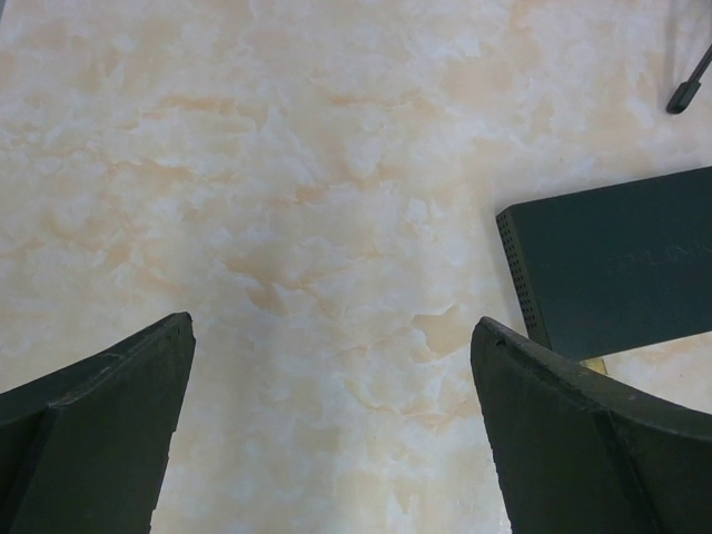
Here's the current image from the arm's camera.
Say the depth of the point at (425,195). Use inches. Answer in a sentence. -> Seen from the camera, the point at (425,195) lies at a depth of 12.7 in.
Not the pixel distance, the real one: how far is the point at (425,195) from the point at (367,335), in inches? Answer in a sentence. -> The real-world distance between the point at (425,195) and the point at (367,335) is approximately 3.9 in.
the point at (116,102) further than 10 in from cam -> yes
